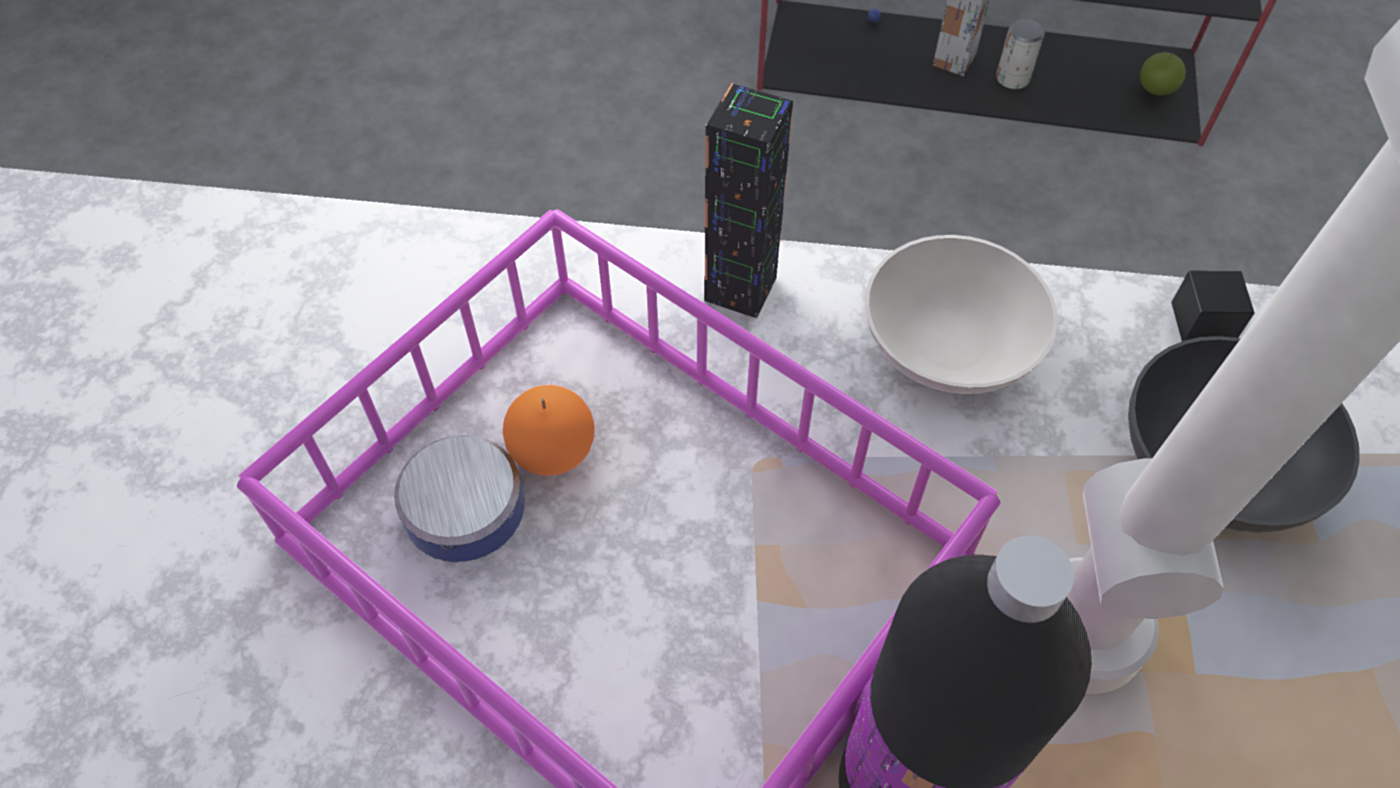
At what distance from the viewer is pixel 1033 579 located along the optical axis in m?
0.445

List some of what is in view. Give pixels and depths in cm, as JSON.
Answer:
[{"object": "bowl", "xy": [960, 313], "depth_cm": 90.2}, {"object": "bottle", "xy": [972, 673], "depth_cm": 47.7}]

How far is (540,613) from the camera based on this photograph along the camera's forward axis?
768mm

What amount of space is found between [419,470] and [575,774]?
257 mm

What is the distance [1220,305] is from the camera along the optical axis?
86.1cm

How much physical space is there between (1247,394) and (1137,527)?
0.130 metres

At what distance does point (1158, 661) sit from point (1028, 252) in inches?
54.85

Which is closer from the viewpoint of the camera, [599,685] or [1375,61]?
[1375,61]

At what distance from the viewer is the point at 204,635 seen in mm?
759

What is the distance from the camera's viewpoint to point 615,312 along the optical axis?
0.889 m

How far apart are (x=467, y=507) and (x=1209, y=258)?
1681 mm

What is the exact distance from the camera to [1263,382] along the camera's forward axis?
0.487m

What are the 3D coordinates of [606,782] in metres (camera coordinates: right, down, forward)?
(-0.050, 0.209, 0.619)

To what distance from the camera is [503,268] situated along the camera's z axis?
2.688 ft

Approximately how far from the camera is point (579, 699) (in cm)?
73.6

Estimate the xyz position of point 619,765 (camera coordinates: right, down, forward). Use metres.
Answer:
(-0.050, 0.230, 0.714)

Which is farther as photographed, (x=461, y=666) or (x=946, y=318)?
(x=946, y=318)

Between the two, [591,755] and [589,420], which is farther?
[589,420]
